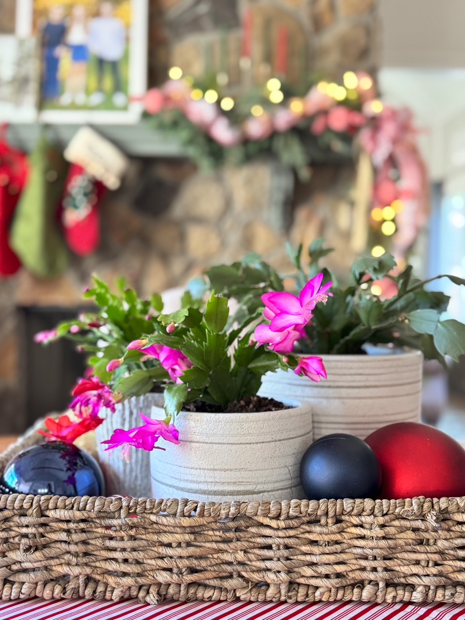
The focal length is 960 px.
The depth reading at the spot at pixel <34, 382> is 3.51 meters.
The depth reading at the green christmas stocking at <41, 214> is 3.24 meters.
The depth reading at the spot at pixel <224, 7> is 3.35 meters.
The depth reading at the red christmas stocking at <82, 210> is 3.29 meters.
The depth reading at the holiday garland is 3.25 meters.
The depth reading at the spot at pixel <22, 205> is 3.28 meters.
